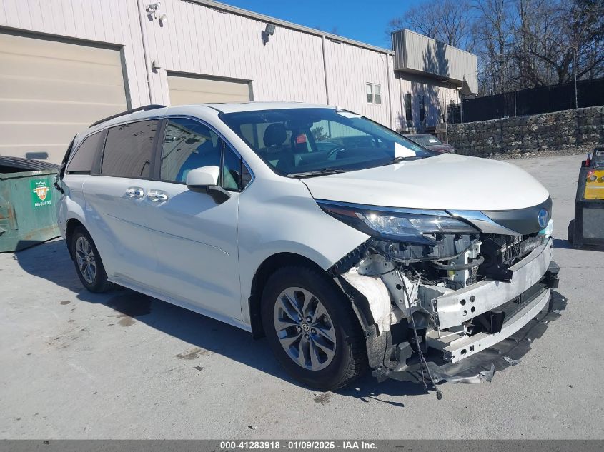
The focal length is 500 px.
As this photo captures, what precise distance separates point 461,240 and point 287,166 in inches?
49.9

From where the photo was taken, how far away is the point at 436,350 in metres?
2.89

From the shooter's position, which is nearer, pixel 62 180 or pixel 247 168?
pixel 247 168

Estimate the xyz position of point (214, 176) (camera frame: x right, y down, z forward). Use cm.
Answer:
(-59, -34, 339)

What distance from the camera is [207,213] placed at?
361 cm

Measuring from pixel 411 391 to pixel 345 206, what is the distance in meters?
1.27

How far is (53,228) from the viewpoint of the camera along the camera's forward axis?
9023mm

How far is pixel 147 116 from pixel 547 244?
11.5 feet

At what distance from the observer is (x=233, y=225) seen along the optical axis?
3406mm

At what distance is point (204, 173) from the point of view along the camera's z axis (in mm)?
3391

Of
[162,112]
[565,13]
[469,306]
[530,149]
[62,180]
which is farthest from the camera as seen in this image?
[565,13]

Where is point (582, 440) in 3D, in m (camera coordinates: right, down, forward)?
(1.44, 1.10, 2.58)

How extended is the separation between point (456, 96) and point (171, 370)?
3418 centimetres

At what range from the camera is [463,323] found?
9.50 feet

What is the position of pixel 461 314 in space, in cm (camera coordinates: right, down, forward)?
(86, 48, 270)

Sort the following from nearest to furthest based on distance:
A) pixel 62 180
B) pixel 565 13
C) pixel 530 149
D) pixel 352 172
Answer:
pixel 352 172
pixel 62 180
pixel 530 149
pixel 565 13

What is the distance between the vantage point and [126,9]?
12422mm

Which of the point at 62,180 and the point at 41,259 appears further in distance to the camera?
the point at 41,259

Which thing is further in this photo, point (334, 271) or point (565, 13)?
point (565, 13)

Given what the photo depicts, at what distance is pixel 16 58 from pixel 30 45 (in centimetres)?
47

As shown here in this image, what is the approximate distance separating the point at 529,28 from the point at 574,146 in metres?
10.9

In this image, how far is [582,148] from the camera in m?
19.8

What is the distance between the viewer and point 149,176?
14.1 ft
